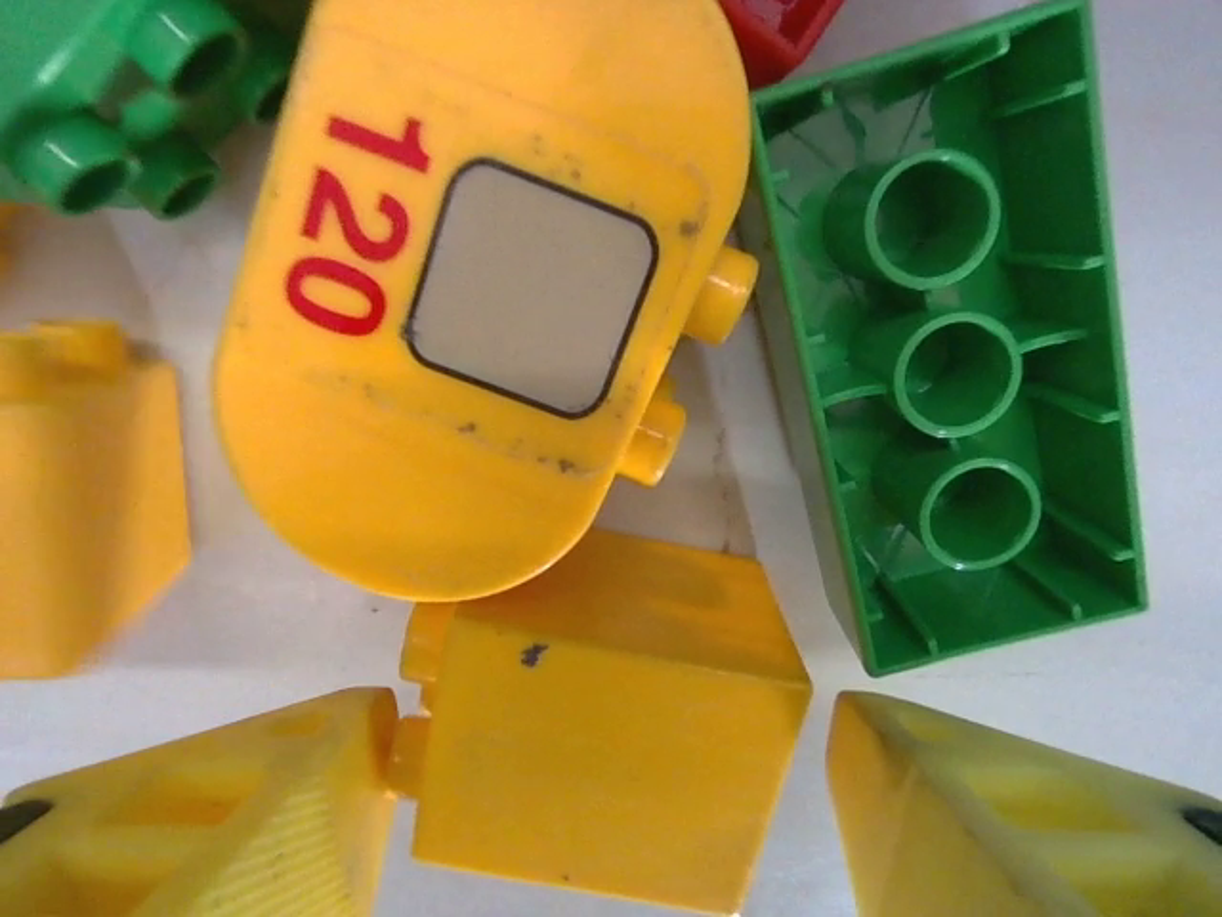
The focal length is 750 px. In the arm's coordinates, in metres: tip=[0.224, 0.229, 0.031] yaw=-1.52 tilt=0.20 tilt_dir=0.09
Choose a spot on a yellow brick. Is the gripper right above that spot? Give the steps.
Yellow brick: at (611, 747)
Spot straight below the gripper: (618, 726)
Gap right in the picture ≈ -0.001 m
Gap up in the picture ≈ 0.006 m (as if seen from straight overhead; perspective puts the point's pixel below the landing spot)
Picture right, in the arm's axes = (cos(yaw), sin(yaw)) = (cos(-1.52), sin(-1.52)) = (0.051, -0.999)
Picture up, in the arm's axes = (-sin(yaw), cos(yaw)) = (0.999, 0.051)
Move = gap right × picture right + gap up × picture up = -0.001 × (0.051, -0.999) + 0.006 × (0.999, 0.051) = (0.006, 0.001) m
New position = tip + move = (0.224, 0.229) + (0.006, 0.001) = (0.230, 0.230) m
Distance to move = √(0.006² + 0.001²) = 0.006 m
Lined up (within 0.02 m)? 0.006 < 0.02, so yes
